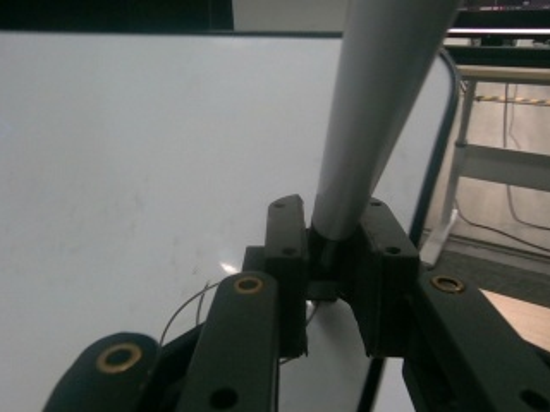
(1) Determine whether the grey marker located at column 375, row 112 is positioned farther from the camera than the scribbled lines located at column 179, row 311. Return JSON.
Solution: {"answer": false}
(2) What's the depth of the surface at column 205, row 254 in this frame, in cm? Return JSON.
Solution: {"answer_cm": 13.9}
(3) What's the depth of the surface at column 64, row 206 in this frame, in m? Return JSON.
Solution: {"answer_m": 0.180}
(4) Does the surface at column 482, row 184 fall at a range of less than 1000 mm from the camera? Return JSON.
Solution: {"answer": false}
